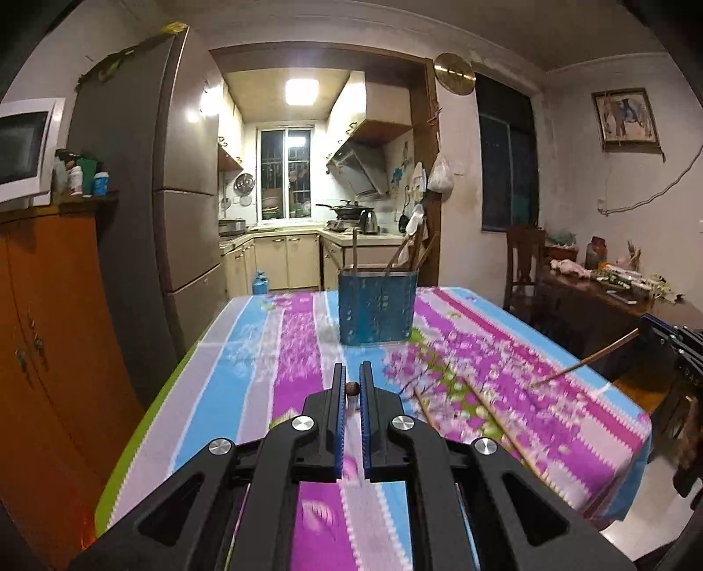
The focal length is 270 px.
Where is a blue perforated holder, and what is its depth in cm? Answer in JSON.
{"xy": [377, 306], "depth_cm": 50.5}
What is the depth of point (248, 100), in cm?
224.5
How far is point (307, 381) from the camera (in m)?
0.41
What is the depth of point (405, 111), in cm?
164.7
